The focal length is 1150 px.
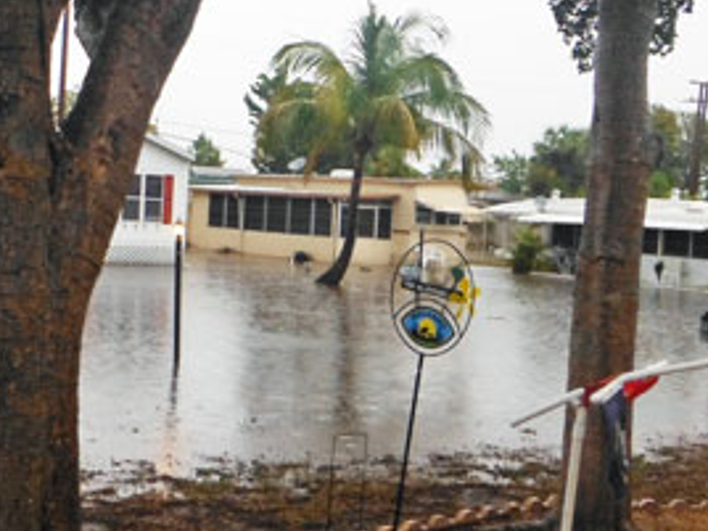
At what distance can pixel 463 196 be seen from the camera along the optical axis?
41.3 metres

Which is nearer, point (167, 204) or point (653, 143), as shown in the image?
point (653, 143)

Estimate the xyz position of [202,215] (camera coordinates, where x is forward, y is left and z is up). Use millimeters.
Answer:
(43972, 5708, 1893)

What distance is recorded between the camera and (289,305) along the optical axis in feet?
75.9

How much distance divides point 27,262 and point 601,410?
3.28 m

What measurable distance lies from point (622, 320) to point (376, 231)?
32.5 m

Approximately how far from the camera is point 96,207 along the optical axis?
184 inches

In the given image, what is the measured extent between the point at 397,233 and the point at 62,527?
3455 cm

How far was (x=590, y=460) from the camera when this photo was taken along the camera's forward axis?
635cm

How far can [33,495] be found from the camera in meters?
4.44

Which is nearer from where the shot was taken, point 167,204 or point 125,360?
point 125,360

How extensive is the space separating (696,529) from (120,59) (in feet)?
15.4

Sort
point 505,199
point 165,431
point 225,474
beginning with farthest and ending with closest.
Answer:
point 505,199
point 165,431
point 225,474

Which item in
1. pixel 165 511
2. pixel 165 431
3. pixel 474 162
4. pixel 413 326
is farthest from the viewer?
pixel 474 162

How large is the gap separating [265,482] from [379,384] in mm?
5285

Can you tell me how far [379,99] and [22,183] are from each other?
77.4ft

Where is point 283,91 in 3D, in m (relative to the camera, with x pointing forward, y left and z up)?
(28.79, 1.72, 4.33)

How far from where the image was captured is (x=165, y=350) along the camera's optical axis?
15652mm

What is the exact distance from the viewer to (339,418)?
11326mm

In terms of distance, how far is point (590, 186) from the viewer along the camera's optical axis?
6575 millimetres

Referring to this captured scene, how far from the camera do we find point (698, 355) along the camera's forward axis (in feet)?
59.7

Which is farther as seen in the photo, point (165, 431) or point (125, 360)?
point (125, 360)

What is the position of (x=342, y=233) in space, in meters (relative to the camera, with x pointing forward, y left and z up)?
(38.72, 0.38, 1.06)
